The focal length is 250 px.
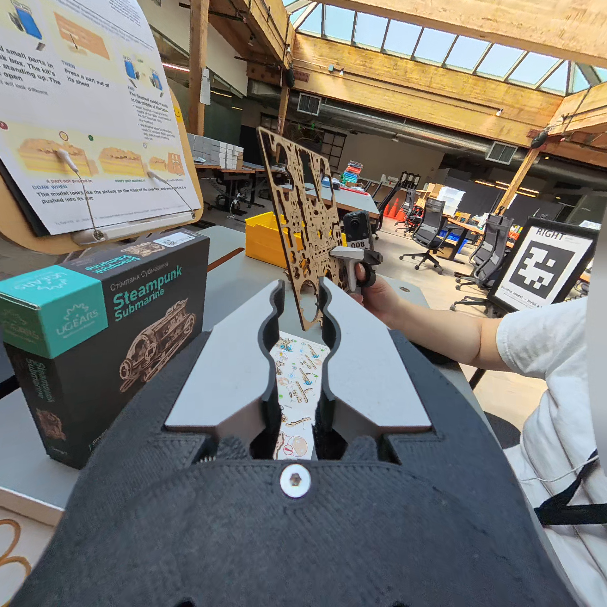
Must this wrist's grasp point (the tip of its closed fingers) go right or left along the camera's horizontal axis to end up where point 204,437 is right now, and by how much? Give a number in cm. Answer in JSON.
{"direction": "left", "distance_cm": 2.3}

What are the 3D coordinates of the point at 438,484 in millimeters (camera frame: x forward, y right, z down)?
(52, 28, 37)

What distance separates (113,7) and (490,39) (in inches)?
181.15

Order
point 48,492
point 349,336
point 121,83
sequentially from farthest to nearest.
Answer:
point 121,83 > point 48,492 > point 349,336

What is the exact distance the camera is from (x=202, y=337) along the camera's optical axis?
92 millimetres

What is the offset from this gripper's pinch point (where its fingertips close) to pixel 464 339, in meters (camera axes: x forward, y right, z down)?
(0.321, 0.301, 0.081)

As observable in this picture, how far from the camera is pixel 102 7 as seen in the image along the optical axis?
0.329 metres

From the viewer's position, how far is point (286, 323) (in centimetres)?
49.5

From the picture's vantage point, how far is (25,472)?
0.212 m

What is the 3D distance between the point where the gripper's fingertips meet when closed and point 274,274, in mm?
534

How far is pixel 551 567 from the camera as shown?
4.3cm

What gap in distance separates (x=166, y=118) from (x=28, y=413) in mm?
461

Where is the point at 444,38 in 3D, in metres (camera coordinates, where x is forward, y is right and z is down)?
(4.862, 2.695, -5.061)

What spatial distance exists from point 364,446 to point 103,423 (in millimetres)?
270

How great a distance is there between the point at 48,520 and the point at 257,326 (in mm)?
241

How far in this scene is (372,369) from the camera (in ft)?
0.258

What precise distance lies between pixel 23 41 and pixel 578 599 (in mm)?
757

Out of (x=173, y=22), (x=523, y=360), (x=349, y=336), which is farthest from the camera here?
(x=173, y=22)

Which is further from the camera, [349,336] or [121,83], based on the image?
[121,83]

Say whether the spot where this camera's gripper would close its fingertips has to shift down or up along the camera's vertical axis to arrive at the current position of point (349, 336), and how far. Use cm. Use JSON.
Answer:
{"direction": "down", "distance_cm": 2.6}

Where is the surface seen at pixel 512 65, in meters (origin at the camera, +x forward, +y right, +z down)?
(4.954, 4.074, -4.628)

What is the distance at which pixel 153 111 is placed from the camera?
15.95 inches

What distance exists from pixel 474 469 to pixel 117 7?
609mm

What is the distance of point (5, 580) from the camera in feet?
0.538

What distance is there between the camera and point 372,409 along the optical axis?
0.068 m

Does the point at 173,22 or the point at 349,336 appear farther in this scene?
the point at 173,22
